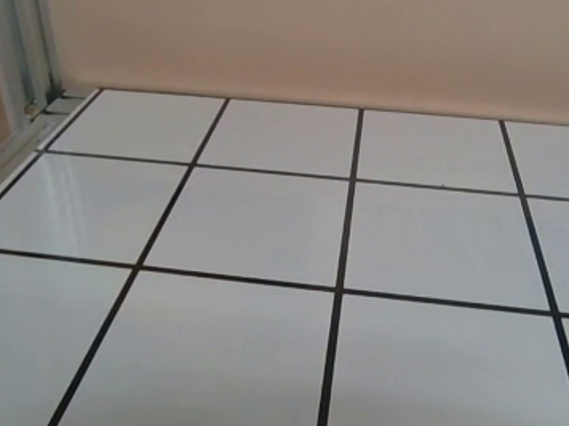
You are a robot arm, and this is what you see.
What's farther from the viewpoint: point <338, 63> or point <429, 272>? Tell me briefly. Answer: Point <338, 63> is farther.
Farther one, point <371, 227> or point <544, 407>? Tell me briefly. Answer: Point <371, 227> is deeper.
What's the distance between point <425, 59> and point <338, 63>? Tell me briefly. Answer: That's roughly 0.067 m.
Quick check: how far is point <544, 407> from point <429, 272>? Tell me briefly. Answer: ~0.087 m
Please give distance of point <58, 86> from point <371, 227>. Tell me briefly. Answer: About 0.324 m apart.
